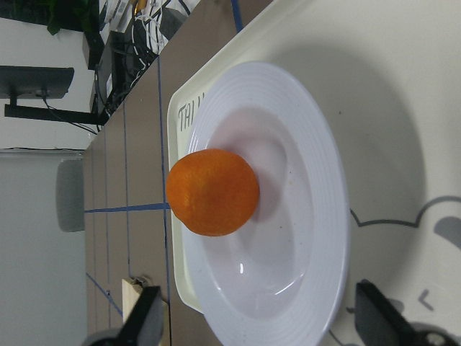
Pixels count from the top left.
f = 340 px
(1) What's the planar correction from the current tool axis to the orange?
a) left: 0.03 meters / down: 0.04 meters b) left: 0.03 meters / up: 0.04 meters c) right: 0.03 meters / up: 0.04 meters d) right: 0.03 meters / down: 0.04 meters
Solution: b)
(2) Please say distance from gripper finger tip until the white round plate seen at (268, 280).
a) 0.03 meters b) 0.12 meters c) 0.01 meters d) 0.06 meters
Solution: b)
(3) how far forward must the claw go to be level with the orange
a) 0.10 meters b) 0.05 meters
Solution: a)
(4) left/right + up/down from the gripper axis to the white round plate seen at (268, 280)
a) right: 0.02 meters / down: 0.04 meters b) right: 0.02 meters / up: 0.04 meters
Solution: a)
